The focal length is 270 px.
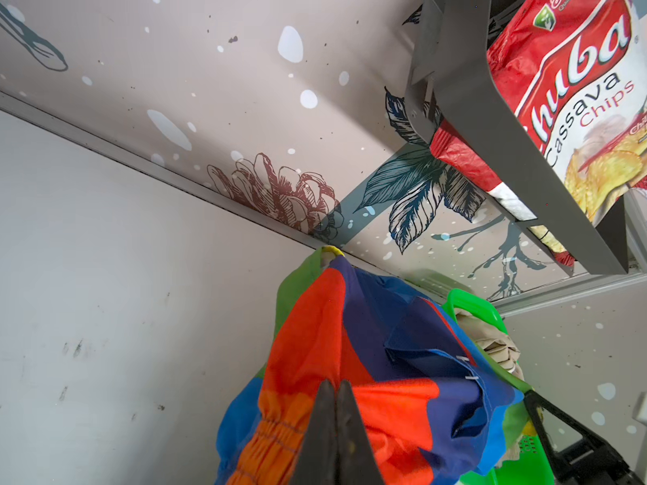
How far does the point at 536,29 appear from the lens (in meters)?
0.19

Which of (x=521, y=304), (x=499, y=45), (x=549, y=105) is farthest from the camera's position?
(x=521, y=304)

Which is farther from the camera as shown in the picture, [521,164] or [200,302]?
[200,302]

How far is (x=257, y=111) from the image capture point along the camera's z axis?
36.5cm

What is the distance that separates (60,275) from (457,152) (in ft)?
1.31

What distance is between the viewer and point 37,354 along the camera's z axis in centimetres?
26.3

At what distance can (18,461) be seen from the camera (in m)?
0.23

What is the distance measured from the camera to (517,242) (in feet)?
1.96

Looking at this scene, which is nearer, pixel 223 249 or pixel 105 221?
pixel 105 221

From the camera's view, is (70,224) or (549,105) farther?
(70,224)

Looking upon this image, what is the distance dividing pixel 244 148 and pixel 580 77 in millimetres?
384

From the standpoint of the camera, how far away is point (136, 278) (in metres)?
0.33

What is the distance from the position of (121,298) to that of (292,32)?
334 millimetres

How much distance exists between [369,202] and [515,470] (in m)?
0.63

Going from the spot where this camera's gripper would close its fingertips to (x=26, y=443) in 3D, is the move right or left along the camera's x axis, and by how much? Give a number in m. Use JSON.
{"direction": "left", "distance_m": 0.249}

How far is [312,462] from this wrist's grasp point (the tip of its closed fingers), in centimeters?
3.2

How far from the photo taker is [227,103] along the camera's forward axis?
35.6cm

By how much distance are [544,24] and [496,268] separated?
61.1 cm

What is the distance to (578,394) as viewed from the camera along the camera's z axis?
639 millimetres

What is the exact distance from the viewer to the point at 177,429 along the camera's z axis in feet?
0.99

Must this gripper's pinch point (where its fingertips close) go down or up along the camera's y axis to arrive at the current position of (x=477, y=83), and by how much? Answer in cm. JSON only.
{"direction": "up", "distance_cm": 13.9}

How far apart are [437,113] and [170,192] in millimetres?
366

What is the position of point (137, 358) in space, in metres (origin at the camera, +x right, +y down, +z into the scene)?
(-0.201, 0.117, 0.305)

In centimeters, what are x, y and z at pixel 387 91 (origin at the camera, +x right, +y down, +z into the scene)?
(8.2, -18.0, 34.2)

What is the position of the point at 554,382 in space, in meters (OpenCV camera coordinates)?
(0.587, 0.333, 0.680)

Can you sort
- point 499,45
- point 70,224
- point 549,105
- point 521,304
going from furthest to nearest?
1. point 521,304
2. point 70,224
3. point 549,105
4. point 499,45

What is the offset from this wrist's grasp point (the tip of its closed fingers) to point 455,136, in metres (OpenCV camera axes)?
(0.099, -0.126, 0.111)
